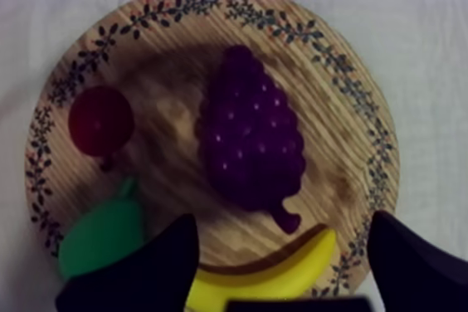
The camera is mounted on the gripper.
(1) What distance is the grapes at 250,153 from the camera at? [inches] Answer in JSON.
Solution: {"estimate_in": 8}
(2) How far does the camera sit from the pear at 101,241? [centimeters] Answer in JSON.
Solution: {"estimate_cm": 19}
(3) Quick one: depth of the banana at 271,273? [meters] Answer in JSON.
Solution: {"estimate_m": 0.24}
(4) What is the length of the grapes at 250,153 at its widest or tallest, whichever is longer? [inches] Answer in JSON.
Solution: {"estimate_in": 5}
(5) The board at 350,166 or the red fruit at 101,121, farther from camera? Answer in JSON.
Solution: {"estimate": "board"}
